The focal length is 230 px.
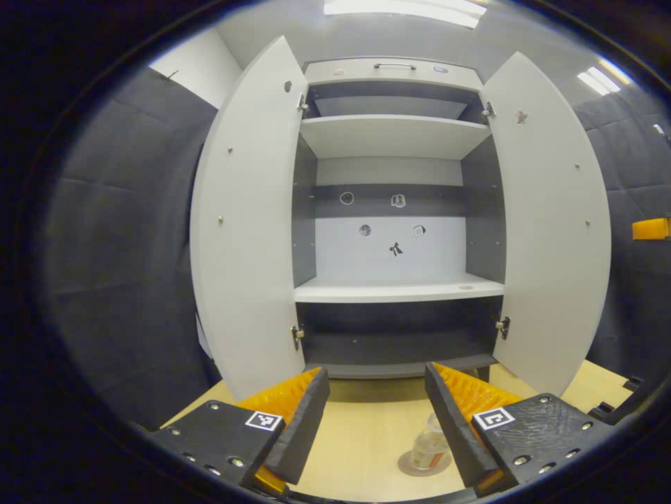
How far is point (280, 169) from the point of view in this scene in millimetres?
414

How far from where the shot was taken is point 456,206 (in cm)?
65.8

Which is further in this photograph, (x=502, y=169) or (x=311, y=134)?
(x=311, y=134)

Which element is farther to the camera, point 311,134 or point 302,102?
point 311,134

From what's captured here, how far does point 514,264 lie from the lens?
358 mm

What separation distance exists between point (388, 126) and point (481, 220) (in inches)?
15.48

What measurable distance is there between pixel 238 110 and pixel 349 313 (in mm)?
681

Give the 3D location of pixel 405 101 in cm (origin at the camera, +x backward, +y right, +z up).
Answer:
(-53.0, 19.2, 54.1)

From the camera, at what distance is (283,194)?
439 mm

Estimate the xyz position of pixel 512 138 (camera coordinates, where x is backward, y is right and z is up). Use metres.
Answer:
(-0.305, 0.361, 0.284)

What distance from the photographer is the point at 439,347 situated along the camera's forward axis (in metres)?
0.52

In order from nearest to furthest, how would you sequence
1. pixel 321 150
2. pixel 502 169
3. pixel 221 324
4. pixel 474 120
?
1. pixel 221 324
2. pixel 502 169
3. pixel 474 120
4. pixel 321 150

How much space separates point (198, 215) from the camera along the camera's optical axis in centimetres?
21.3

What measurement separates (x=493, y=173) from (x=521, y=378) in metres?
0.56

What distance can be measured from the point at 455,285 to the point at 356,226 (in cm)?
37.6

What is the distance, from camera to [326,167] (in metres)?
0.73

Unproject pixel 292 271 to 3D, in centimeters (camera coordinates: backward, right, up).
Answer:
(-49.2, -9.7, -5.0)

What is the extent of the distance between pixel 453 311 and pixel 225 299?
67.6 centimetres

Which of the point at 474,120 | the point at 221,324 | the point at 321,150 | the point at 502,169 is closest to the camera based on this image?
the point at 221,324

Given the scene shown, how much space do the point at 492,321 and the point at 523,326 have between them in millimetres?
129

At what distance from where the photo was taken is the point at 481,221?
1.750 feet

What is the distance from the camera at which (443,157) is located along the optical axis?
638mm
